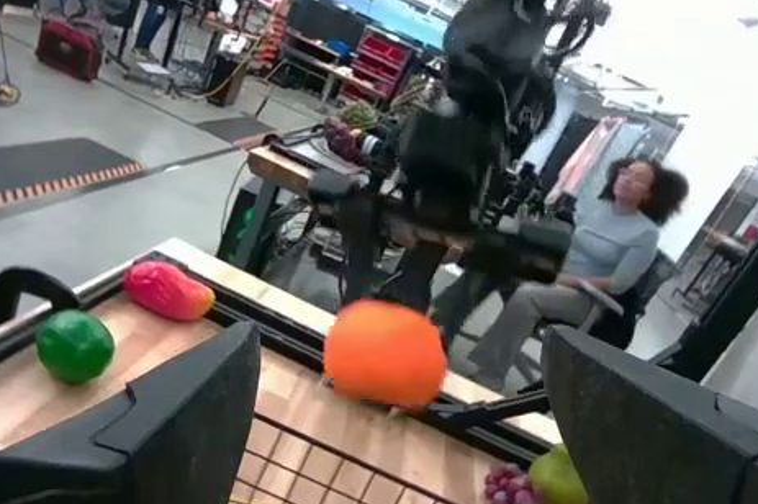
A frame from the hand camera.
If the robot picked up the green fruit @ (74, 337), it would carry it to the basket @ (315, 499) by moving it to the right in the frame.
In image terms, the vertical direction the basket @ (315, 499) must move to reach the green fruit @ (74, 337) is up.
